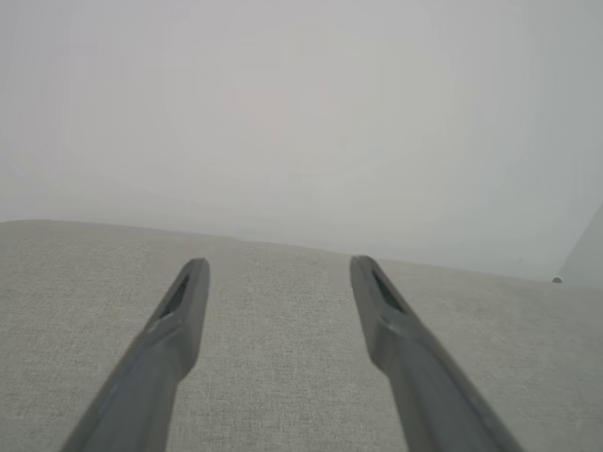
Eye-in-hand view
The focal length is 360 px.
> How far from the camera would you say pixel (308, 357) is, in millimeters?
282 mm
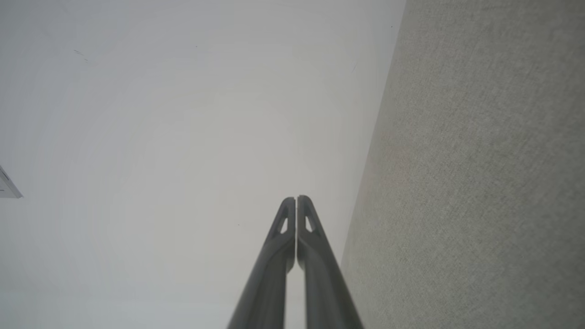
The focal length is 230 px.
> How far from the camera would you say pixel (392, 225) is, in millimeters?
285 mm
